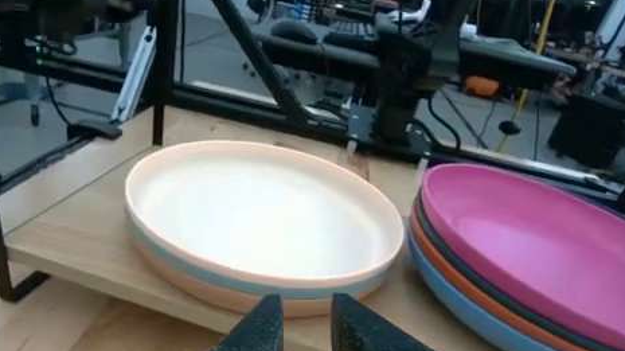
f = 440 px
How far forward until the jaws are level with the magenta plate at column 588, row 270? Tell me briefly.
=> 17.8 centimeters in the pointing direction.
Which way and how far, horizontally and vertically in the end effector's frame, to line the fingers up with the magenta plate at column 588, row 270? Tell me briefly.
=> It's 21.1 centimeters to the right and 7.5 centimeters down.
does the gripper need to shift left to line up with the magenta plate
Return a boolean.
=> False
